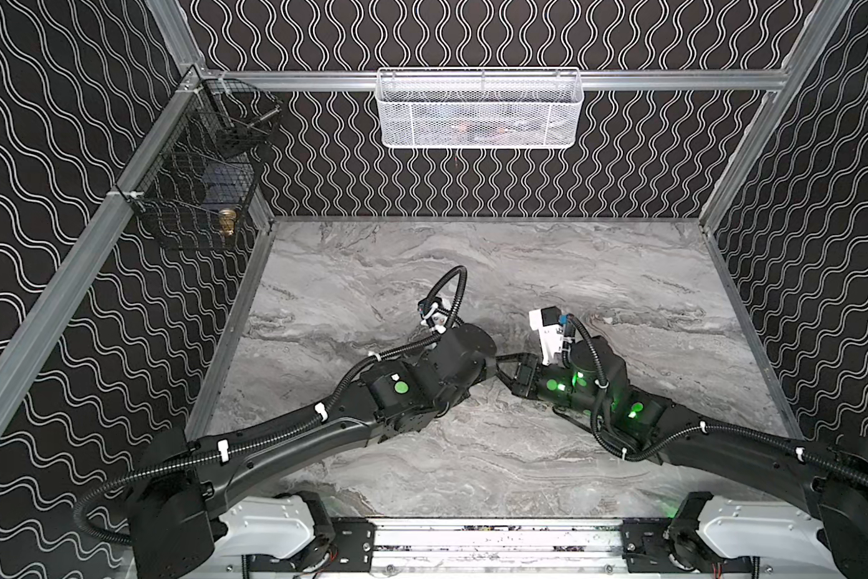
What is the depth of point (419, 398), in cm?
53.8
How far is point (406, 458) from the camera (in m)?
0.851
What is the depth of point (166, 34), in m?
0.852
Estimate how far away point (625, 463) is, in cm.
84.6
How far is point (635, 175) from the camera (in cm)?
115.6
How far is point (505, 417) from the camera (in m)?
0.898
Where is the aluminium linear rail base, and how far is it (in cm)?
(438, 549), 77.0 cm
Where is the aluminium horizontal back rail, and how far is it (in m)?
(210, 80), 0.926 m
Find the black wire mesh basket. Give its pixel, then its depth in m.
(196, 189), 0.948 m
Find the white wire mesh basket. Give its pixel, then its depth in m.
(518, 113), 0.962 m
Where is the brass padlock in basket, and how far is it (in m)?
(227, 216), 0.820 m
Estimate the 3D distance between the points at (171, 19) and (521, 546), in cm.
110.2
